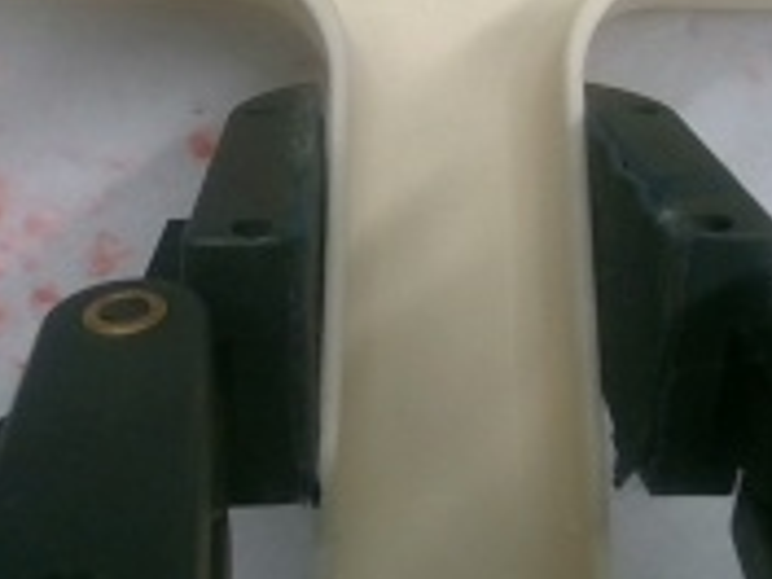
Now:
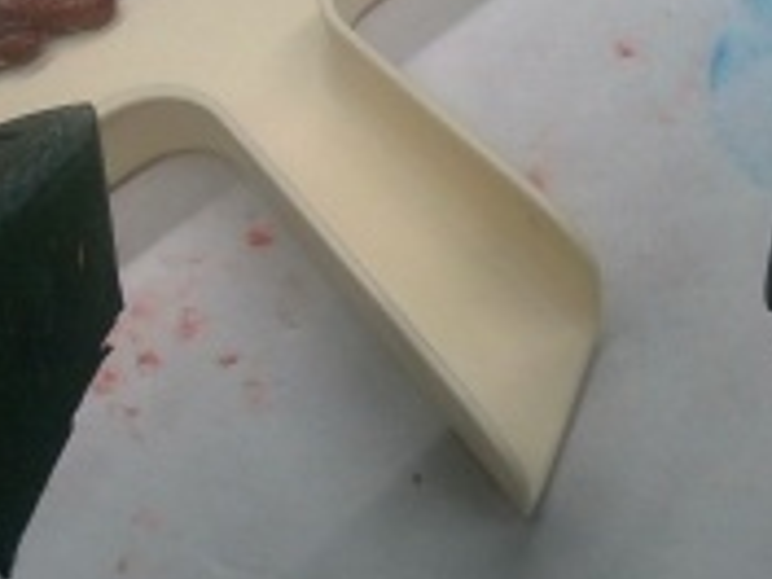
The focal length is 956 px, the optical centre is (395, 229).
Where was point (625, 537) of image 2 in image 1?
out of view
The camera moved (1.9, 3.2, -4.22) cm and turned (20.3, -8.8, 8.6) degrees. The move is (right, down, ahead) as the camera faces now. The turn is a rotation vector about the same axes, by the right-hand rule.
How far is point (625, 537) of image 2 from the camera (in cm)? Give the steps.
In image 1: out of view, so can't triangulate
Depth ≈ 12.7 cm
